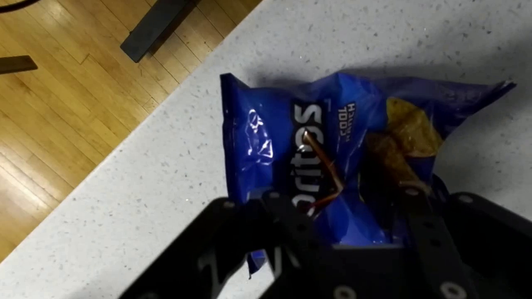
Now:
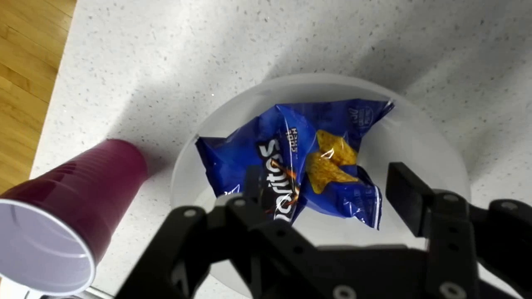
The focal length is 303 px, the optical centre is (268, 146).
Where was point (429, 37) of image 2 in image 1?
out of view
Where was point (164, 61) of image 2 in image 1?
[127, 270]
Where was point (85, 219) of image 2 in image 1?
out of view
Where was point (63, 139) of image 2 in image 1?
out of view
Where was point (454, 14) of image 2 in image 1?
out of view
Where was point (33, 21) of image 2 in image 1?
[12, 32]
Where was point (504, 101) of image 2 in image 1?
out of view
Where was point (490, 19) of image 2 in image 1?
out of view
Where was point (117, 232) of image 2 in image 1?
out of view
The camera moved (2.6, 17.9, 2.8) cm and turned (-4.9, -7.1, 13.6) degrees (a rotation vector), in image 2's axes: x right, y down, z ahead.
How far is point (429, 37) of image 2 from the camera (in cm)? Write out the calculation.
In image 1: out of view, so can't triangulate
Depth: about 22.6 cm
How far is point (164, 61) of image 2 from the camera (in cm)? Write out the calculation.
In image 1: (127, 270)
Lens distortion: small
With the camera's turn undone = (127, 270) rotated by (4.9, 7.1, -13.6) degrees = (201, 259)
Parallax in y = 259 - 61 = 198 px
Pixels from centre = 259 - 146 = 113 px
Depth = (focal length * move down - pixels from centre * move ahead) / parallax = (303 * 17.9 - 113 * 2.8) / 198 = (5423.7 - 316.4) / 198 = 5107.3 / 198 = 25.8 cm
